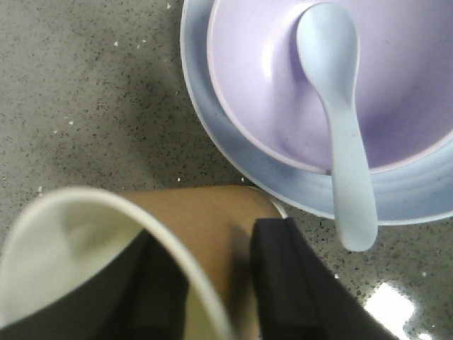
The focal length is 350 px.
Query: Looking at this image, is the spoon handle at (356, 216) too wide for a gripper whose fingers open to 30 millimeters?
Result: no
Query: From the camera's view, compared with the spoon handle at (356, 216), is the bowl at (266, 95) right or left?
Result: left
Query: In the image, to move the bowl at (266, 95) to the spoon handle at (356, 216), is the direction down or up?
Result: down
